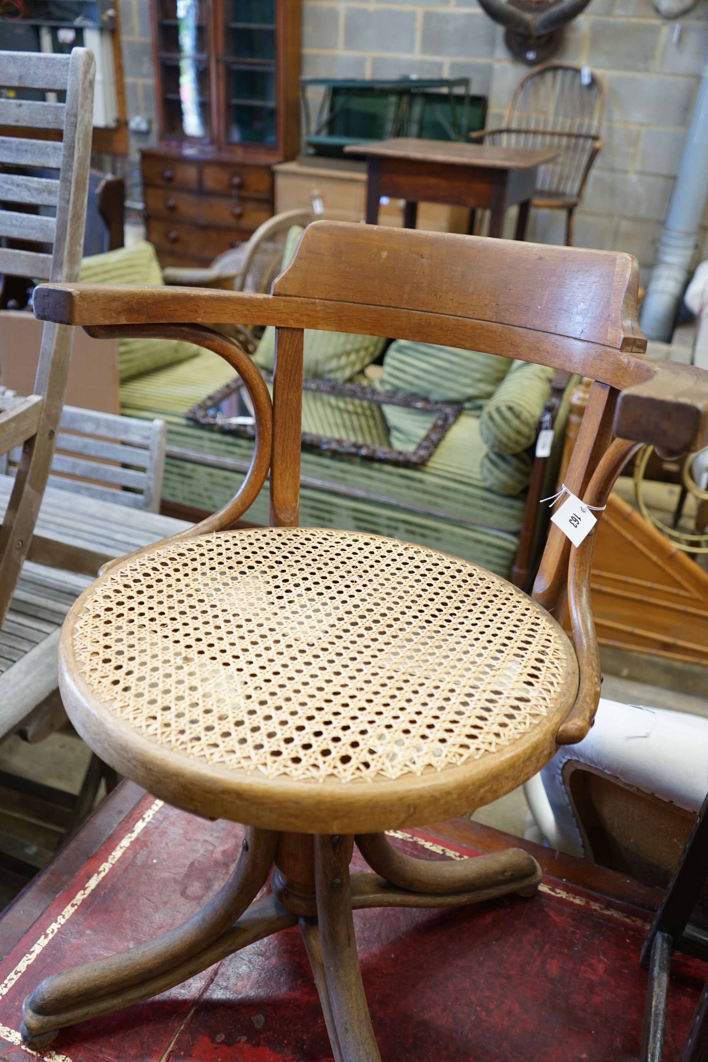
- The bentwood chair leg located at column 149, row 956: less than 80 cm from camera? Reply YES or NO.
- NO
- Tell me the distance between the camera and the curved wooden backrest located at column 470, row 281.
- 112.1 cm from the camera.
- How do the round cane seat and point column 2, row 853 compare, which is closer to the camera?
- That's the round cane seat.
